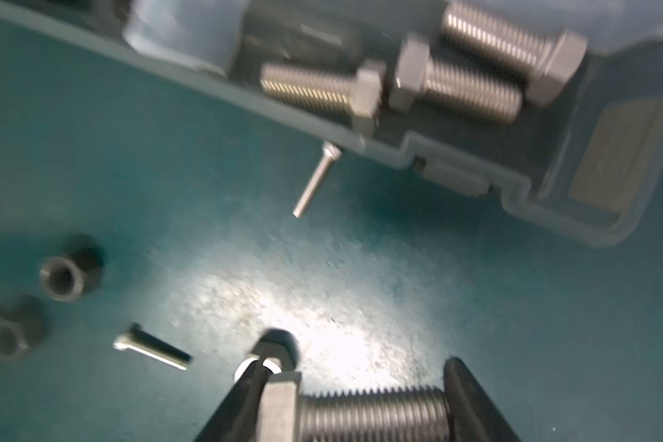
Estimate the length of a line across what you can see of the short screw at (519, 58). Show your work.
Actual span ≈ 4.9 cm
Opposite edges: (442, 38), (574, 73)
Span in pixels = √((574 - 442)² + (73 - 38)²) = 137 px
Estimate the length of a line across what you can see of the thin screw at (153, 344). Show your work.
Actual span ≈ 3.6 cm
Opposite edges: (120, 334), (189, 356)
Span in pixels = √((189 - 120)² + (356 - 334)²) = 72 px
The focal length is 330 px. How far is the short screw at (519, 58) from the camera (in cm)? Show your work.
Depth = focal length × actual span / span in pixels = 330 × 4.9 / 137 = 11.8 cm
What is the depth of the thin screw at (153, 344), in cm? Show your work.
Depth = focal length × actual span / span in pixels = 330 × 3.6 / 72 = 16.5 cm
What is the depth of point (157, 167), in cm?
15.5
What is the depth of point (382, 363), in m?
0.156
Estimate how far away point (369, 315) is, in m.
0.154
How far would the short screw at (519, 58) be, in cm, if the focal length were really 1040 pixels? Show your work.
Depth = focal length × actual span / span in pixels = 1040 × 4.9 / 137 = 37.2 cm
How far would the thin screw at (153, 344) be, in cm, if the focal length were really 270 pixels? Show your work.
Depth = focal length × actual span / span in pixels = 270 × 3.6 / 72 = 13.5 cm
